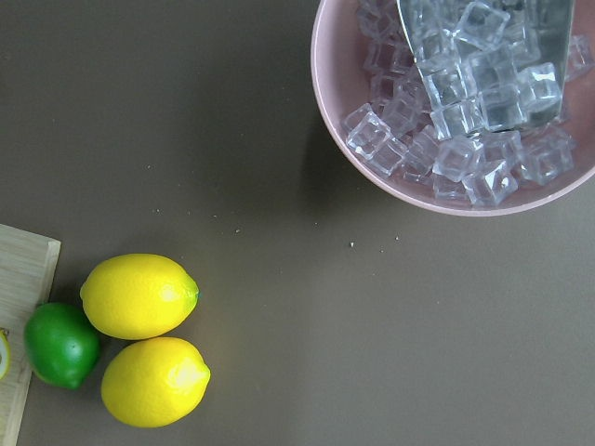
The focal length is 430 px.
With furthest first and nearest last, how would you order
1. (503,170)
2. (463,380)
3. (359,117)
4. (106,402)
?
(463,380), (106,402), (359,117), (503,170)

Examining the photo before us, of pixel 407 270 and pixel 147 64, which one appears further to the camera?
pixel 147 64

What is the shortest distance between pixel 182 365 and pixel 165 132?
19.7 centimetres

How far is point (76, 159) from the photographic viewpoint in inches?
15.21

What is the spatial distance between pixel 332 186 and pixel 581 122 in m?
0.181

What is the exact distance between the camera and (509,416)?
343 mm

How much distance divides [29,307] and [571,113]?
0.456 metres

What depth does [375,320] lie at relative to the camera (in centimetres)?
35.6

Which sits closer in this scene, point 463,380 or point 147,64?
point 463,380

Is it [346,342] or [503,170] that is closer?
[503,170]

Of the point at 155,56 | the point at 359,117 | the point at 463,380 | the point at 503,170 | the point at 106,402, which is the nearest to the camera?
the point at 503,170

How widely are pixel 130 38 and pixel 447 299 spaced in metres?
0.354

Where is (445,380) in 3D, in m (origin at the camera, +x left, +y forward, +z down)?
(-0.120, 0.349, 0.129)

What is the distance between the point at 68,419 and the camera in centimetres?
38.5

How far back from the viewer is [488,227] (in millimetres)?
346

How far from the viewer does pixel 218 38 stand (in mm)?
372

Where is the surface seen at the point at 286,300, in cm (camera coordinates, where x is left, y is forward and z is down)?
(1.0, 36.4, 6.7)

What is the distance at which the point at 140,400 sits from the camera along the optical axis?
31.2cm

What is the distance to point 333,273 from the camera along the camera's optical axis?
360mm

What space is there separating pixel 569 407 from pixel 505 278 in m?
0.113

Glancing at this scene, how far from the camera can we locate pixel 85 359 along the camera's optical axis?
1.130ft

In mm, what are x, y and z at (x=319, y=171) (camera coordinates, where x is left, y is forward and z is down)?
(-17, 362, -42)

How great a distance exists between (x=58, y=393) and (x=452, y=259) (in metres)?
0.365
